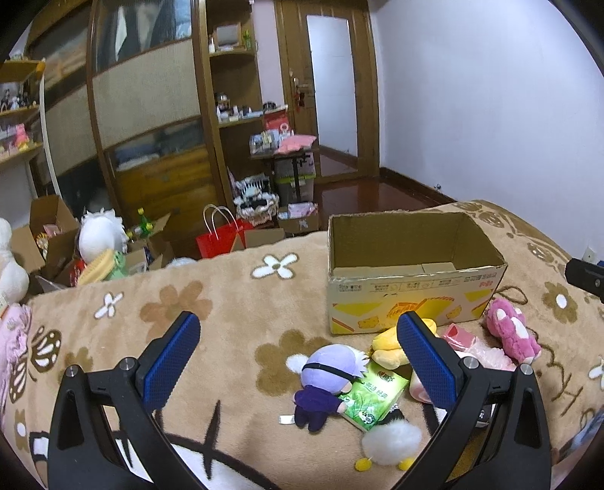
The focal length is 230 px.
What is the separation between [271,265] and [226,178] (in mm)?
970

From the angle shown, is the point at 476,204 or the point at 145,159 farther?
the point at 145,159

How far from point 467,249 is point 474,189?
1.38 meters

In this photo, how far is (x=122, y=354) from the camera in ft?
0.91

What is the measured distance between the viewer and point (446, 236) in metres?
0.35

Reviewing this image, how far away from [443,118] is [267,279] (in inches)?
68.54

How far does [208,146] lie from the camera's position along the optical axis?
112.6cm

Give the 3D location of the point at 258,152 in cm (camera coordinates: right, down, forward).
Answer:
(-23.1, -53.9, 125.2)

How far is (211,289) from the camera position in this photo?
0.41m

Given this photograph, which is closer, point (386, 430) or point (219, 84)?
point (386, 430)

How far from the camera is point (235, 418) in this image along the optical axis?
213 mm

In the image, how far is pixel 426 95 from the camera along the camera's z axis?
1336 mm

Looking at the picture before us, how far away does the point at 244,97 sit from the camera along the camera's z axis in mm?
1250

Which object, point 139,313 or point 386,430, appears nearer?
point 386,430

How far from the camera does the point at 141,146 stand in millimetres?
1068

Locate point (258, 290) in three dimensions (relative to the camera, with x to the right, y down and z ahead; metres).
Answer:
(-0.071, 0.078, 0.398)

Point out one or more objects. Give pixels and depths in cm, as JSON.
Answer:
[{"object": "purple-haired plush doll", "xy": [328, 381], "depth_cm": 20.9}]

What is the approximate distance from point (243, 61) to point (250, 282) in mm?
1434
